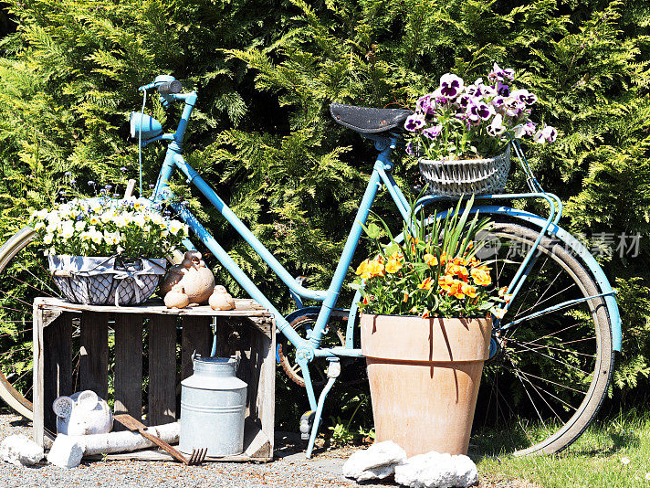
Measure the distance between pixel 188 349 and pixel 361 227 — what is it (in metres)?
1.06

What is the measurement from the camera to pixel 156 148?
755 cm

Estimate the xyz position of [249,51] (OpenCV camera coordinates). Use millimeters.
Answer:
(-373, -952, 7051)

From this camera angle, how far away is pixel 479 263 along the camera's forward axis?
6.06 m

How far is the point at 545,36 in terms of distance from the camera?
6.92 meters

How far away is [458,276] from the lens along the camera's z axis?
5.63 m

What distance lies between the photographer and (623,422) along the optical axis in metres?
7.33

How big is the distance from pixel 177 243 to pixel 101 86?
5.00ft

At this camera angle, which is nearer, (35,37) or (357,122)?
(357,122)

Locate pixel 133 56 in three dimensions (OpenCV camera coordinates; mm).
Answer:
(-961, -943, 7147)

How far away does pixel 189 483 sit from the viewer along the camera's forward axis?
18.3 ft

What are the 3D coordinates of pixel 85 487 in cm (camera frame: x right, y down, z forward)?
(-91, 92, 540)

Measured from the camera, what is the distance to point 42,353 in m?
6.03

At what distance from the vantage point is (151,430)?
6.55 meters

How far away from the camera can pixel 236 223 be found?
6891mm

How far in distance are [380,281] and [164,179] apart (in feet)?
4.96

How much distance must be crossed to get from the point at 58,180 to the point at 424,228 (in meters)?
2.58

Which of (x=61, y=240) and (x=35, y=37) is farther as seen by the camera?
(x=35, y=37)

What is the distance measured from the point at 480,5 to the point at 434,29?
0.92 feet

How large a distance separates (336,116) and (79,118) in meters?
1.66
